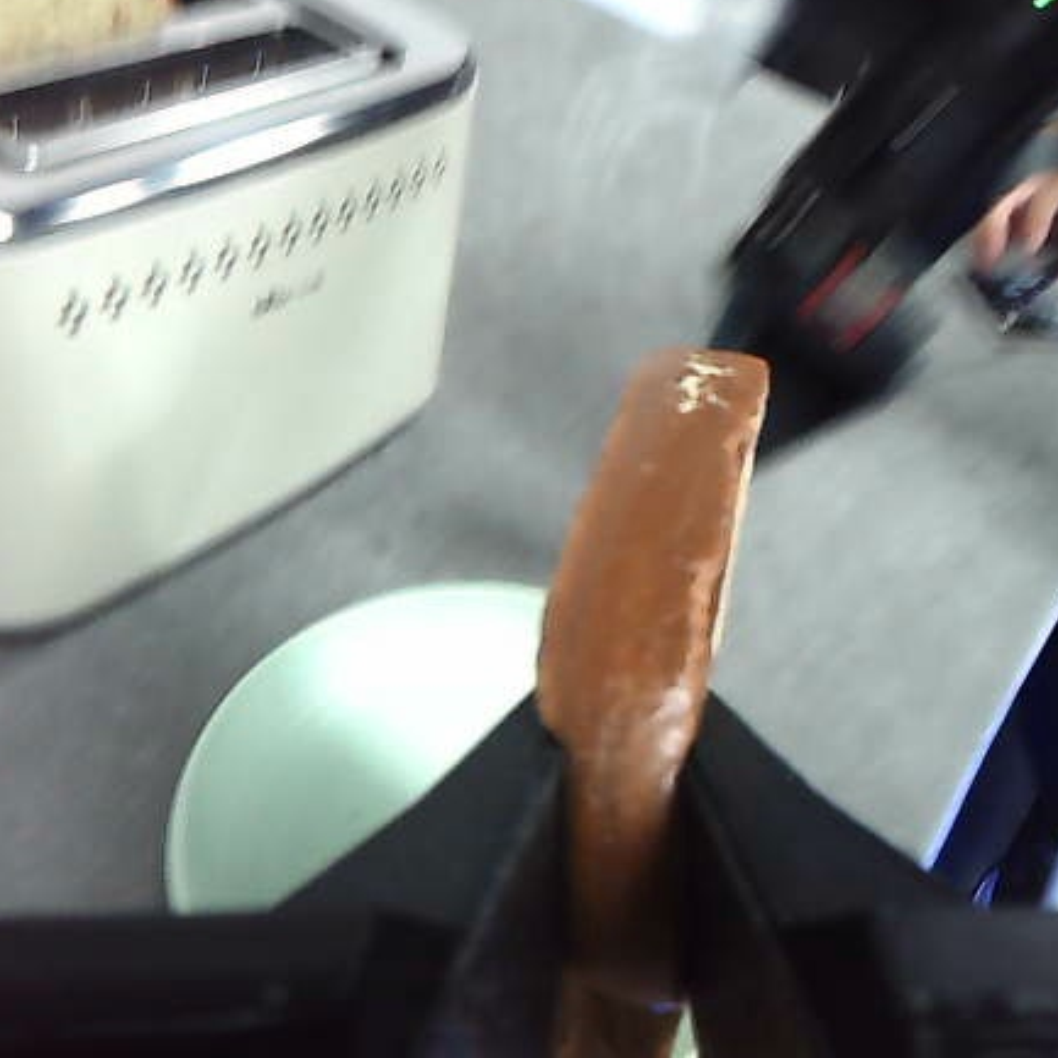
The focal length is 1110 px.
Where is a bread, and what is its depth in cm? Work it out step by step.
Position in the image: (648, 594)
Opposite edges: (535, 689), (702, 712)
Size in pixels = √((702 - 535)² + (712 - 689)²) = 169 px
Real size ≈ 1.6 cm
Distance from the camera = focal length · real size / size in pixels = 1110 · 1.6 / 169 = 10.5 cm
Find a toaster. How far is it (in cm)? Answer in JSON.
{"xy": [116, 301], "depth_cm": 33.6}
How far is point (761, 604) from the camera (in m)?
0.504
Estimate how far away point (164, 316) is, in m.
0.355
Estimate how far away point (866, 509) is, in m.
0.571
